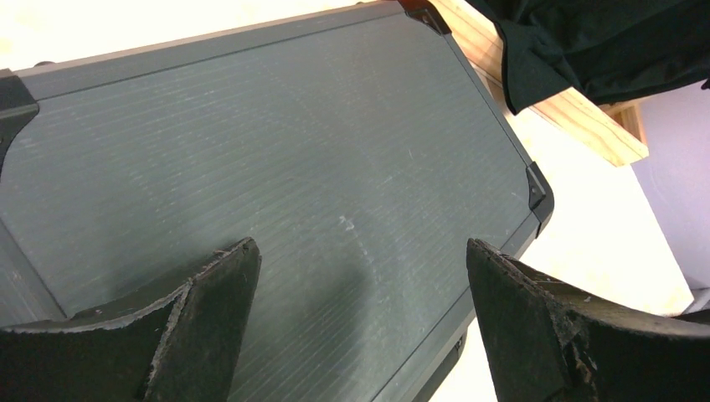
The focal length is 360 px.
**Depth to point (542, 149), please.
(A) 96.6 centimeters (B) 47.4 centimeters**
B

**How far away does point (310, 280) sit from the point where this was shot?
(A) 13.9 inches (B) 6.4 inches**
B

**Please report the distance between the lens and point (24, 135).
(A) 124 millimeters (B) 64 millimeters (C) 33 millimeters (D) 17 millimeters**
A

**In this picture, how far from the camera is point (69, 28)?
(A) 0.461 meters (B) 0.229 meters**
B

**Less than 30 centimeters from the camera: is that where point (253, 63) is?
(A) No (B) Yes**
B

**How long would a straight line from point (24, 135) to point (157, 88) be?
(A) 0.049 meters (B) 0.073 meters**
A

